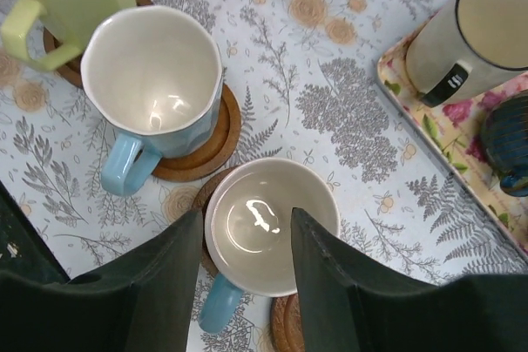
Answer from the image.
### Would a 7.8 centimeters advance of the gripper push its fingertips past the spot where they're even with the light blue cup at (x=151, y=64)?
No

### In the image, is the dark blue cup at (x=504, y=133) down or up with respect to the light blue cup at (x=151, y=64)?
Down

### Looking at the image, is the light blue cup at (x=151, y=64) to the left or to the right of the gripper's fingertips?
Left

### The dark blue cup at (x=504, y=133) doesn't move. Which way, right or left, does the light blue cup at (x=151, y=64) need to travel in the image to reach it?
Right

